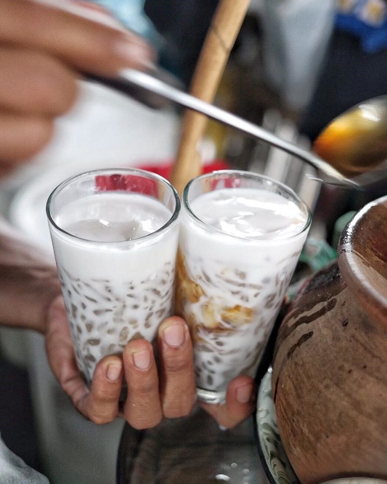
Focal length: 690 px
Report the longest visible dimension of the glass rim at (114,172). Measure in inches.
2.7 in
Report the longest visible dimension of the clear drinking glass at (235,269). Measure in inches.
4.7 in
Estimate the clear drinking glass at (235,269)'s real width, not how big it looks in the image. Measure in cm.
5.8 cm
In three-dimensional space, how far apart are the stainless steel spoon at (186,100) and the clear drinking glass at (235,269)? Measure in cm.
9.1 cm
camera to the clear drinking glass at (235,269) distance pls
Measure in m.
0.339 m
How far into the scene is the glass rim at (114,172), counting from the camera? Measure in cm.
36.9 cm
